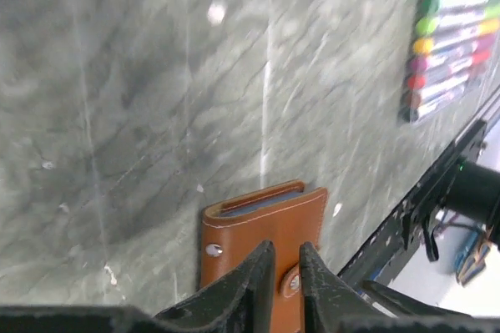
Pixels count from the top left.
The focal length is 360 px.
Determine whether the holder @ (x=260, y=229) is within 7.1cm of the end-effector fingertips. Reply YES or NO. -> YES
